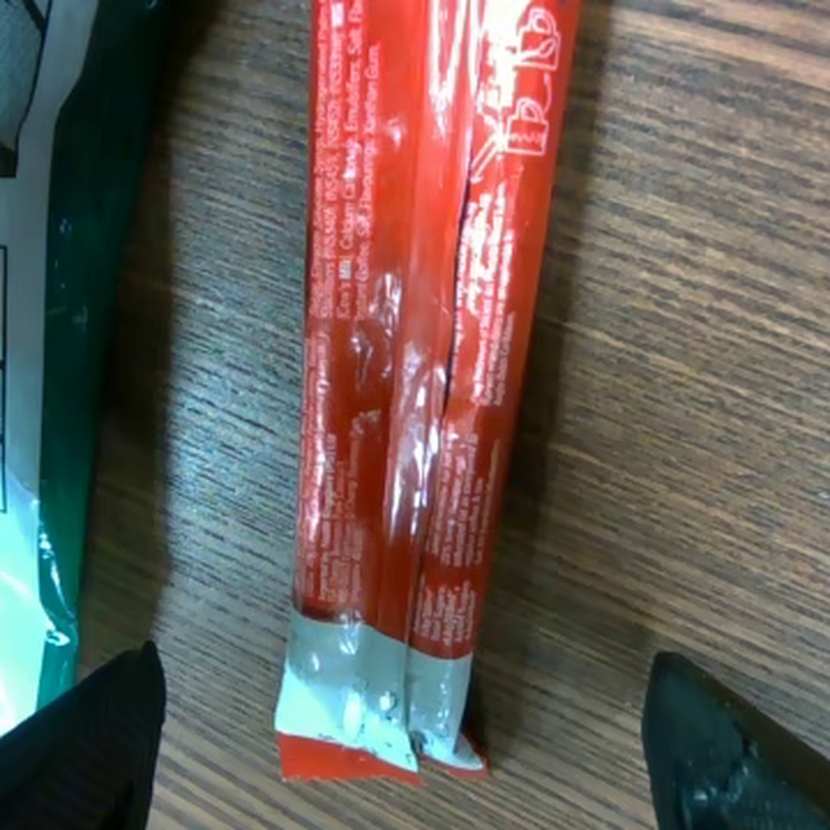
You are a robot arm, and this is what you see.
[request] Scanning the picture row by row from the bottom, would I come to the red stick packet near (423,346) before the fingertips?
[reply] no
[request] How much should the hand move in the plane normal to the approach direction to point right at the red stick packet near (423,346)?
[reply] 0.002 metres right / 0.042 metres up
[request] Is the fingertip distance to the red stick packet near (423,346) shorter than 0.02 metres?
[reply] no
